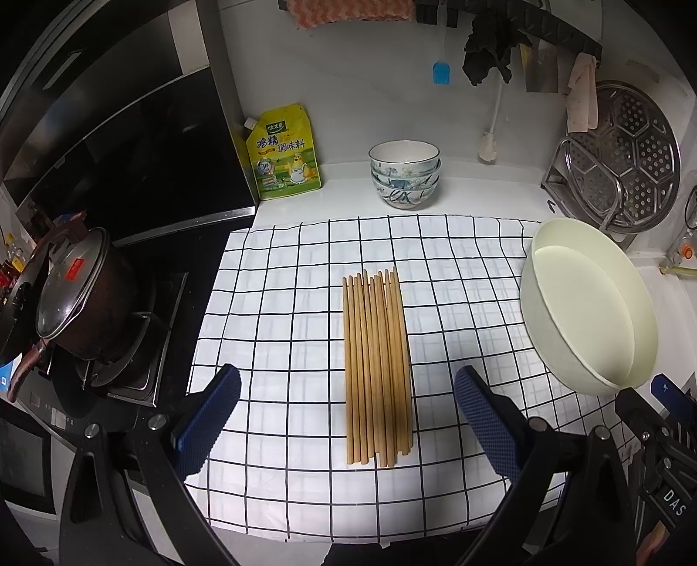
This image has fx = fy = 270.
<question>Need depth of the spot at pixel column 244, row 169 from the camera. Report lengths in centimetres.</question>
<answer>42 cm from the camera.</answer>
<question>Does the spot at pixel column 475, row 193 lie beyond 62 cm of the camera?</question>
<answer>Nope</answer>
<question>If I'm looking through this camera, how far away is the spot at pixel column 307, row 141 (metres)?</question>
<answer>It's about 0.44 m away.</answer>
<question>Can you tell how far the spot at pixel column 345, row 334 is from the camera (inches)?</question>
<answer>13 in.</answer>
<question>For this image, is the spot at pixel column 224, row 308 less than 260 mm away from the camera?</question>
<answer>Nope</answer>
